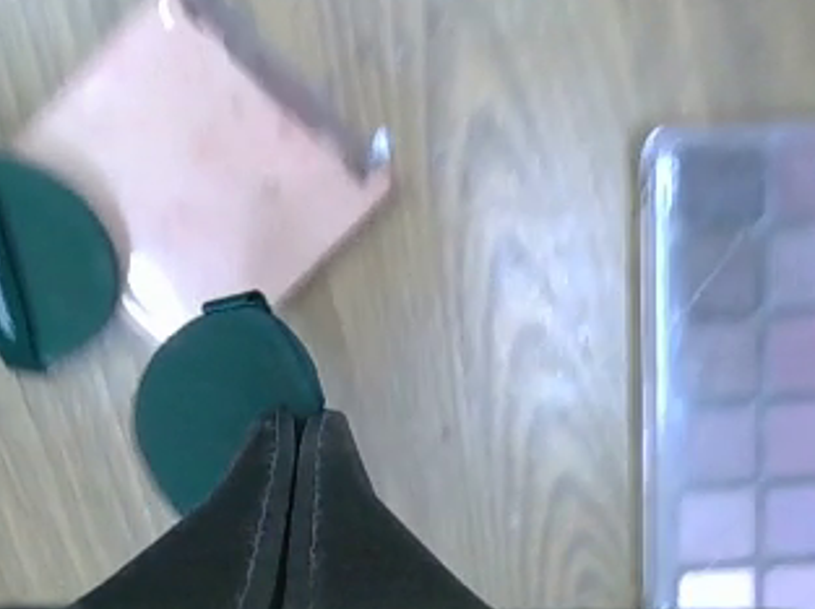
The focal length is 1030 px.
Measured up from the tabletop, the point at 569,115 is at 0.000m.
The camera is 0.236m above the tabletop.
